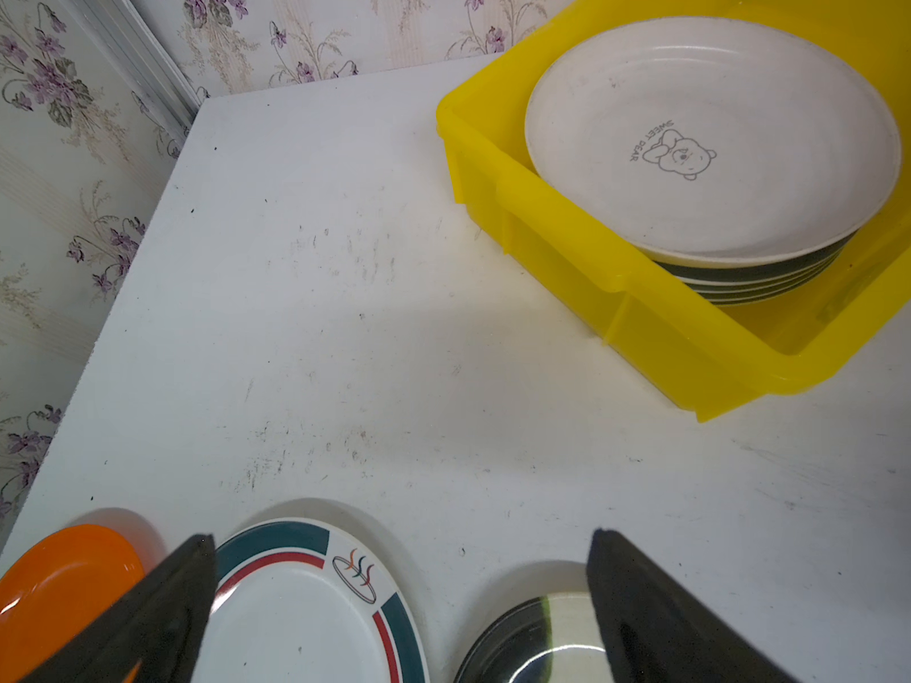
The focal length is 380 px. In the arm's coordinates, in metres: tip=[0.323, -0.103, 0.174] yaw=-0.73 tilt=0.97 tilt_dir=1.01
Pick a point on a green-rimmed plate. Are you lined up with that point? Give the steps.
Green-rimmed plate: pixel (301, 621)
Spot straight below the gripper: (463, 553)
Offset right in the picture ≈ -0.103 m
Offset up in the picture ≈ -0.035 m
Picture right, in the arm's axes = (cos(yaw), sin(yaw)) = (cos(-0.73), sin(-0.73)) = (0.745, -0.667)
Picture up, in the arm's axes = (-sin(yaw), cos(yaw)) = (0.667, 0.745)
Move = offset right × picture right + offset up × picture up = -0.103 × (0.745, -0.667) + (-0.035) × (0.667, 0.745) = (-0.100, 0.043) m
New position = tip + move = (0.323, -0.103) + (-0.100, 0.043) = (0.223, -0.060) m
Distance to move = √((-0.100)² + 0.043²) = 0.109 m
Lined up (within 0.02 m)? 0.109 ≥ 0.02, so no
